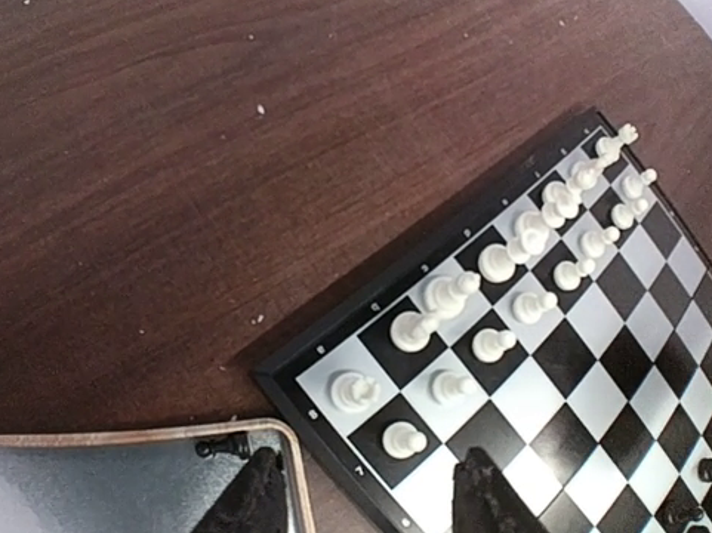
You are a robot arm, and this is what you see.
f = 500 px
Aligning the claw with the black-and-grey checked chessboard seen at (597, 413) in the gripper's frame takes 4.7 inches right and 4.1 inches down.
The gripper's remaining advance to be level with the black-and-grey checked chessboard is 4.0 inches.
